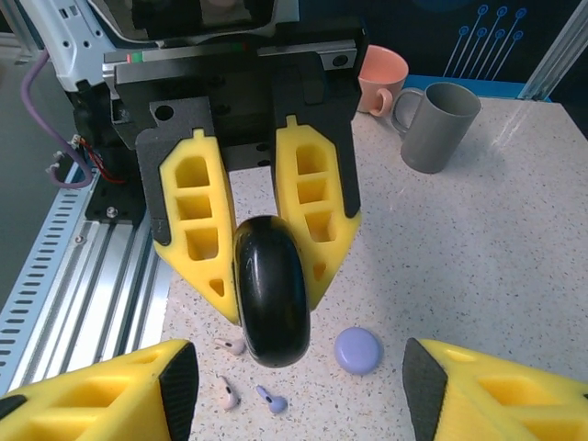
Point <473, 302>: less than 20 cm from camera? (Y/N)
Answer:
N
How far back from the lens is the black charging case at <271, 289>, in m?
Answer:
0.098 m
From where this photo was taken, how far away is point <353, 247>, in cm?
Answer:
47.7 cm
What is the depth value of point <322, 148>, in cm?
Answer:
12.5 cm
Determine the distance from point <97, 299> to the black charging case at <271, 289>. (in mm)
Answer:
381 mm
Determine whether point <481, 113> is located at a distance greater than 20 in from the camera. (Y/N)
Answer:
Y
